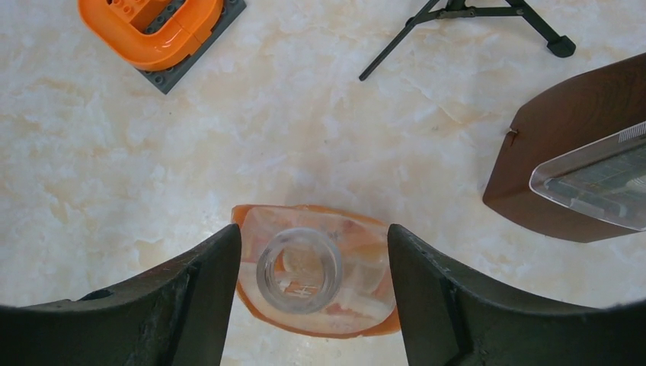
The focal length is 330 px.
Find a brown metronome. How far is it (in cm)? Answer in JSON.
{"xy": [566, 187], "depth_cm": 21.4}
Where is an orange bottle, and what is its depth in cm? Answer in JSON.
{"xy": [315, 281], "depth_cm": 14.5}
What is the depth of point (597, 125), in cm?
18.3
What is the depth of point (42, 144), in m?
0.350
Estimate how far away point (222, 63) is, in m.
0.341
